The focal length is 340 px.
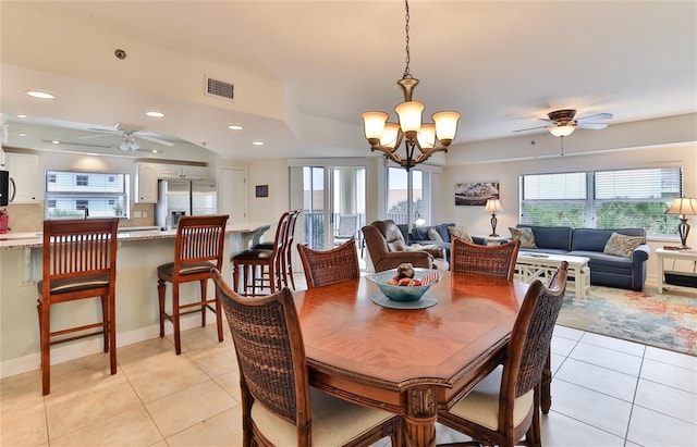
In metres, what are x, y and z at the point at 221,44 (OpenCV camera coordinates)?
(-0.95, -1.35, 2.53)

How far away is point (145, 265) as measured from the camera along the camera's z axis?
304 centimetres

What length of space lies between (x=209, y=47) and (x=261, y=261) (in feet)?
6.65

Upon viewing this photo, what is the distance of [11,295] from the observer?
2.39 metres

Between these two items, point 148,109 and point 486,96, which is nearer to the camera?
point 148,109

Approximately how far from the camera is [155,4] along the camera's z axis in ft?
6.69

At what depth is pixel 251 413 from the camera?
1.29m

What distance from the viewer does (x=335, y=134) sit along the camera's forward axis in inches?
200

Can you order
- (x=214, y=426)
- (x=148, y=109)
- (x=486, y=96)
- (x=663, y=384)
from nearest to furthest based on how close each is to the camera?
1. (x=214, y=426)
2. (x=663, y=384)
3. (x=148, y=109)
4. (x=486, y=96)

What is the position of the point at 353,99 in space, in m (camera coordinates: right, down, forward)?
(0.06, -1.46, 3.97)

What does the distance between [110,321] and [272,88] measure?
2.40 metres

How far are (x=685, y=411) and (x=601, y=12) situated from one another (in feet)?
8.21

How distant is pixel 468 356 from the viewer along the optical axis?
3.56 ft

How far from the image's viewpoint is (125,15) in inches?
84.5

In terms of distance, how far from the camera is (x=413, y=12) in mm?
2139

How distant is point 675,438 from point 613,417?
255 mm

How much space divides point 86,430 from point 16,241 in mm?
1373

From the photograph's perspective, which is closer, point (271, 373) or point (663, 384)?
point (271, 373)

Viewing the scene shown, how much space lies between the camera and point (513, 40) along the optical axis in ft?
8.32

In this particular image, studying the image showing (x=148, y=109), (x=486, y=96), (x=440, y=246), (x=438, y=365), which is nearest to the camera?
(x=438, y=365)

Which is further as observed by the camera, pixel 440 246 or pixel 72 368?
pixel 440 246

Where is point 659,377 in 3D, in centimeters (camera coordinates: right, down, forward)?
(216, 107, 234)

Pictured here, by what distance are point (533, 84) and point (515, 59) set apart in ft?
2.50
